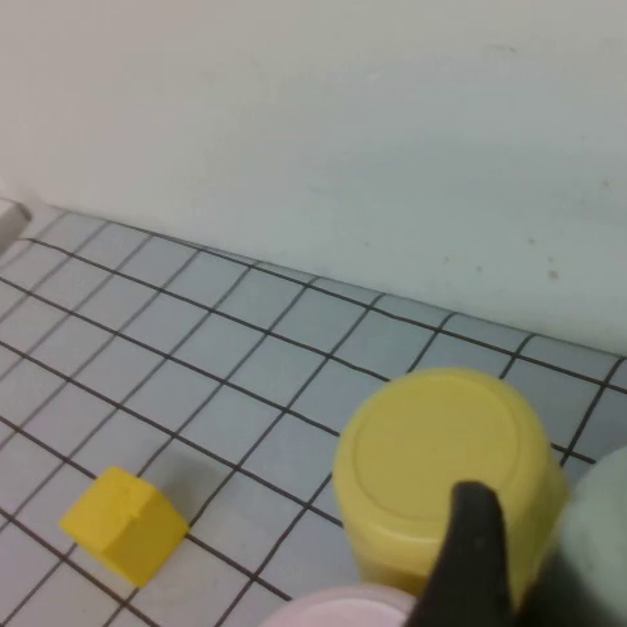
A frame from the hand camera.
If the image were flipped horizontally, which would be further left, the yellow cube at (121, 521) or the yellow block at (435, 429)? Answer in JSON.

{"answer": "the yellow block"}

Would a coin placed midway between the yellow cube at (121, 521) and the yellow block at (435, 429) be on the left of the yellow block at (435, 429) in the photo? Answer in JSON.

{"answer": "yes"}

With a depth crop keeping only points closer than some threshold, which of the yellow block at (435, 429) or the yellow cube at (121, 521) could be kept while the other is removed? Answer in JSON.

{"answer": "the yellow block"}

